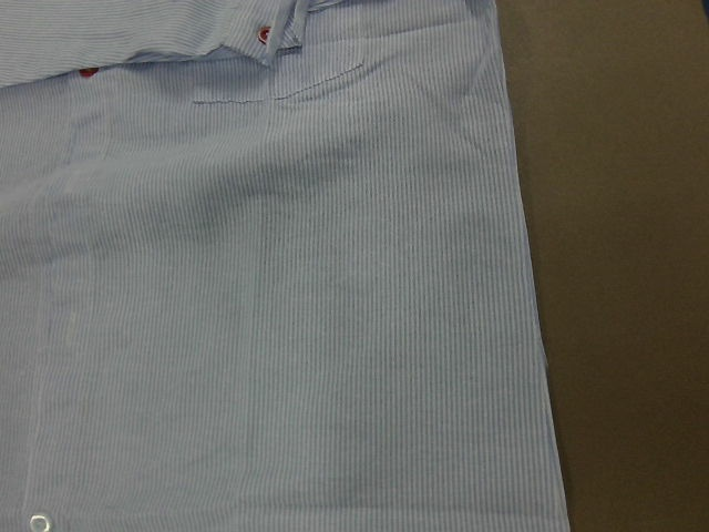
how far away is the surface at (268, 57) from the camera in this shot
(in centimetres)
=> 31.7 centimetres
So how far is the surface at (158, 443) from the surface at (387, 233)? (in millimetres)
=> 171 millimetres
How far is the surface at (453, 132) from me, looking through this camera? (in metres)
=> 0.295 metres
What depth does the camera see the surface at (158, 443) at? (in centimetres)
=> 28.0 centimetres
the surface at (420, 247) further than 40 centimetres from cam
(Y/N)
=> N
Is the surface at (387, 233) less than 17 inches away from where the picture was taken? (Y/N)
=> Y
